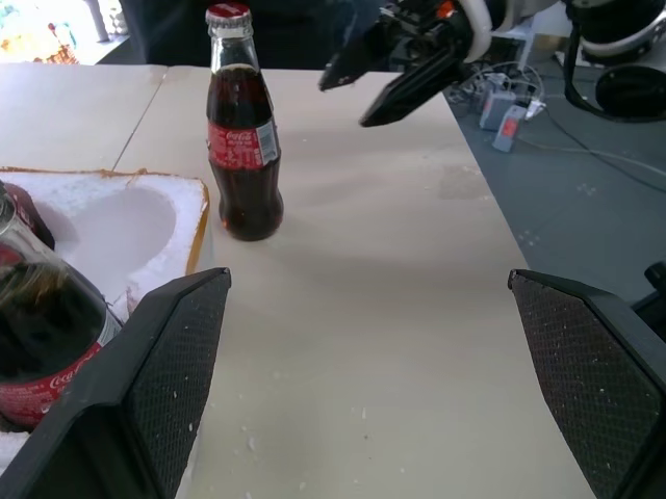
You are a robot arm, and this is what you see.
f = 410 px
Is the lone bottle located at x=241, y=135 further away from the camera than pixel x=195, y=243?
Yep.
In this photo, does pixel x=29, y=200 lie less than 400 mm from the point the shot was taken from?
Yep.
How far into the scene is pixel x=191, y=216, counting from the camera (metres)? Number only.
0.227
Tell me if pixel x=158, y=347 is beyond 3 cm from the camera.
Yep.
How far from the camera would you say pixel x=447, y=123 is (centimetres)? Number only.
52.8
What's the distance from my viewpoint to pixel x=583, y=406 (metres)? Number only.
0.073
